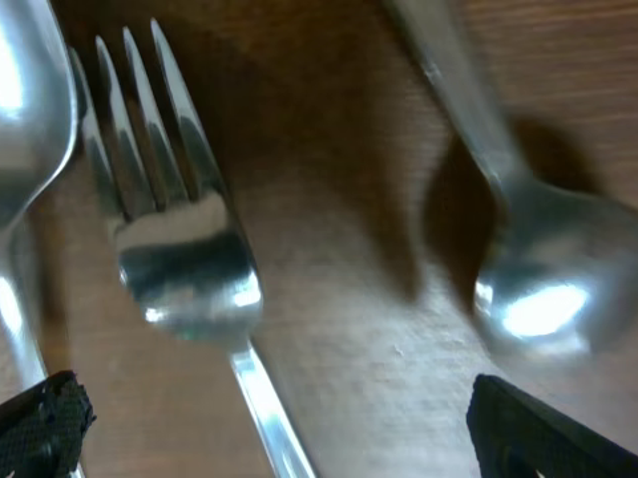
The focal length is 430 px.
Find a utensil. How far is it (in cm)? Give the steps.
Location: (188, 271)
Edge pixels: (124, 283), (246, 243)
Size in the image = √((246 - 124)² + (283 - 243)²) = 128 px
Physical size ≈ 2.8 cm
Depth = focal length × physical size / size in the image = 430 × 2.8 / 128 = 9.4 cm
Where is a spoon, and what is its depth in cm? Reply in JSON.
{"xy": [568, 267], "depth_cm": 9.7}
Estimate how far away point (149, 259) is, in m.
0.093
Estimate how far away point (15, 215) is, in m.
0.098
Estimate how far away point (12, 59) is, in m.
0.081
